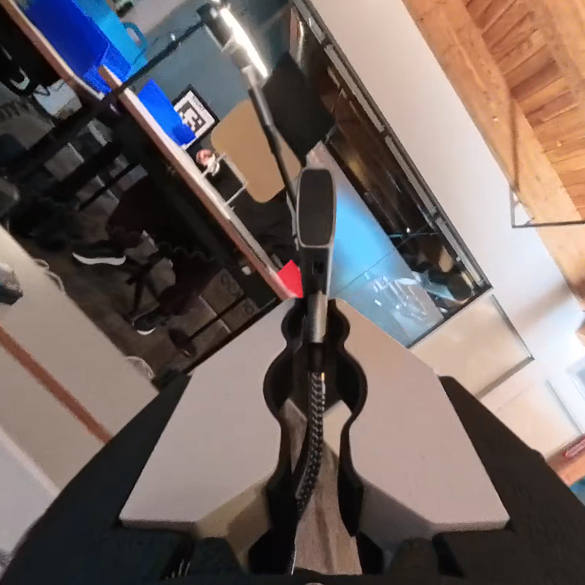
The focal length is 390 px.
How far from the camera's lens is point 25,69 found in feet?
5.38

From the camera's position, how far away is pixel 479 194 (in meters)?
3.80

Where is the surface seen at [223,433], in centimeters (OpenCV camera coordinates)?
(-1.4, 2.9, 7.8)

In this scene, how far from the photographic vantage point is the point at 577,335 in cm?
396.5

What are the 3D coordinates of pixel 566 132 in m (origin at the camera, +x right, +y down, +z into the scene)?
(2.289, -1.302, 3.291)

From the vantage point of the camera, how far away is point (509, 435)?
2.91 inches

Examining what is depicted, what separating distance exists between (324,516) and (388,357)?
10.204 ft

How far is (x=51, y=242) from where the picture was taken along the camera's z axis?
2.20 meters

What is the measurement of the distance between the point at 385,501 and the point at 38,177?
7.667 feet

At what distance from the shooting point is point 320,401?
0.12 metres

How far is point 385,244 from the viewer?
394.4cm

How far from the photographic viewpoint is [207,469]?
0.232 feet

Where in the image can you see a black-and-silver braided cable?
[313,436]

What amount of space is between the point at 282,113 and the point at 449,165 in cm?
271.4
